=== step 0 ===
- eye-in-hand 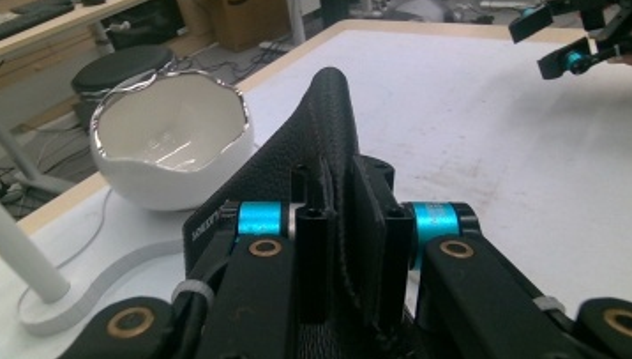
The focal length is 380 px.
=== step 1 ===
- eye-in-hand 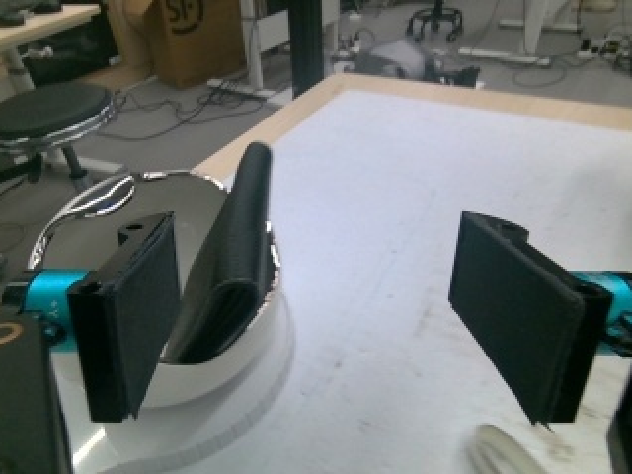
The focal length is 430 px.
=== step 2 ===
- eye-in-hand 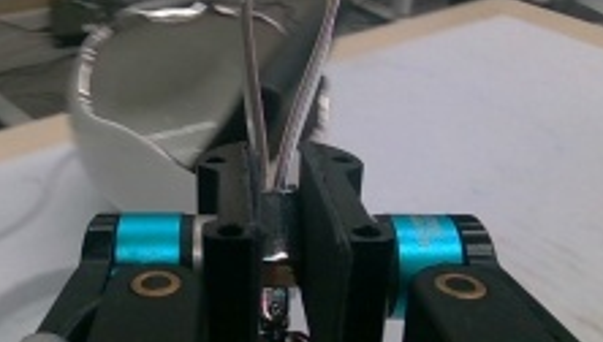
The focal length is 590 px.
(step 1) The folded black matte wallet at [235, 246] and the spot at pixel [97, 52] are two hundred seventy-three centimetres apart.
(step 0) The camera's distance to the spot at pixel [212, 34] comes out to two hundred seventy-eight centimetres.
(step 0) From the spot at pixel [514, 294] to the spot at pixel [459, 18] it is two hundred twenty-seven centimetres.
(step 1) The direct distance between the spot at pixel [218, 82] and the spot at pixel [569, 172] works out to two hundred twenty-eight centimetres.
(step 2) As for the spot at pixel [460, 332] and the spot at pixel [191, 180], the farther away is the spot at pixel [191, 180].
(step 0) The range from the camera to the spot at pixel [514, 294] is six centimetres.
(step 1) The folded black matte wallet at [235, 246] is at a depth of seventeen centimetres.
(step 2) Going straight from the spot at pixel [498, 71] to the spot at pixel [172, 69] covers thirty-three centimetres.
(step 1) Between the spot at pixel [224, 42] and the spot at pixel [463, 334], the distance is two hundred fifty-three centimetres.
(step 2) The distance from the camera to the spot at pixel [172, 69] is thirty-five centimetres.
